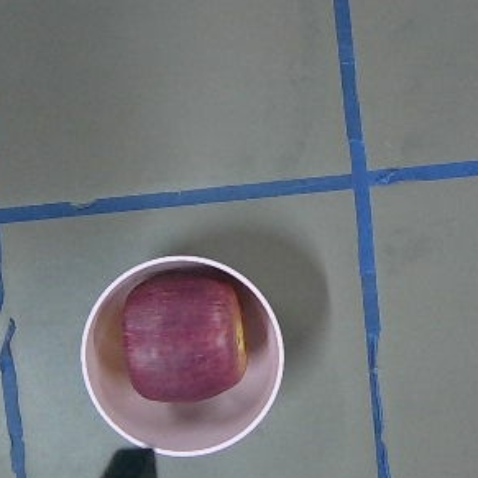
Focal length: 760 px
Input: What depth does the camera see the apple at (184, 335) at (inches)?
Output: 17.7 inches.
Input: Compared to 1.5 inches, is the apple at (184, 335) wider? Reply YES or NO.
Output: YES.
